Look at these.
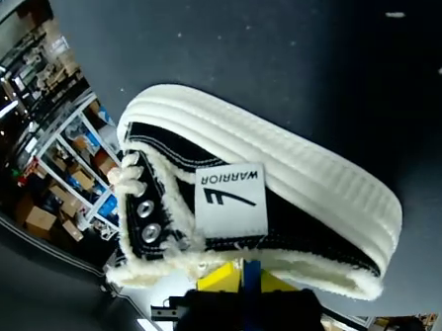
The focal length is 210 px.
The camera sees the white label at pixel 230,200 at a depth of 95 millimetres.
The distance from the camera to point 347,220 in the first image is 76 millimetres.
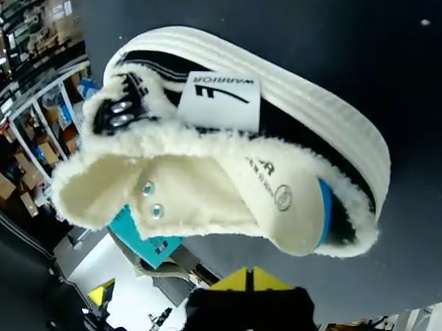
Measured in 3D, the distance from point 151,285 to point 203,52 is 3684 millimetres.
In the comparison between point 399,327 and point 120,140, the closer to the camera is point 120,140.
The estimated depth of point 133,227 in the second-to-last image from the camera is 103 millimetres.
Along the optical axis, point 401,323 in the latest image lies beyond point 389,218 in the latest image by 735 millimetres.
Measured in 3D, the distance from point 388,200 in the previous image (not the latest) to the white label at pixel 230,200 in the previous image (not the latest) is 78 millimetres.
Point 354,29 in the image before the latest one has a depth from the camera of 47 millimetres.
